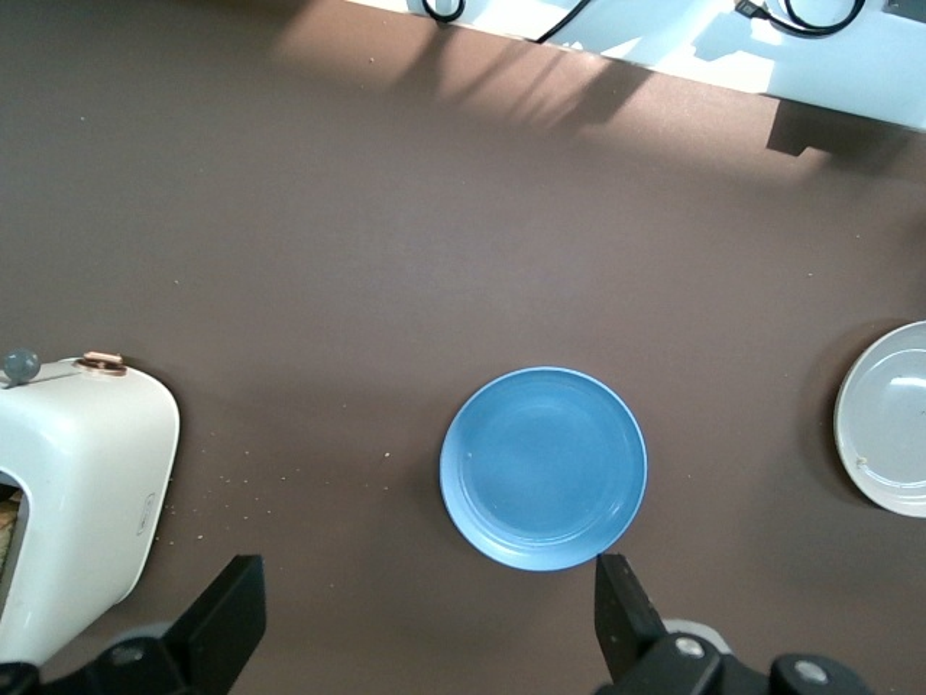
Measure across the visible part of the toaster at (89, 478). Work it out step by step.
Actual span ≈ 22.4 cm
Opposite edges: (89, 354), (89, 624)
Span in the image = 624 - 354 = 270 px
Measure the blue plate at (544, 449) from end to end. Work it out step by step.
Actual span ≈ 19.9 cm
Opposite edges: (440, 469), (646, 469)
Span in the image = 646 - 440 = 206 px
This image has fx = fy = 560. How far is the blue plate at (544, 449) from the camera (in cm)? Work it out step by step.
Distance = focal length · actual span / span in the image = 560 · 19.9 / 206 = 54.1 cm
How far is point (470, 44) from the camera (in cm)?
53.2
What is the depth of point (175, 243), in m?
0.525
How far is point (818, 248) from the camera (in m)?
0.564
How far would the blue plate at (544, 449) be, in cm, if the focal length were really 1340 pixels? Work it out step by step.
Distance = focal length · actual span / span in the image = 1340 · 19.9 / 206 = 129.4 cm
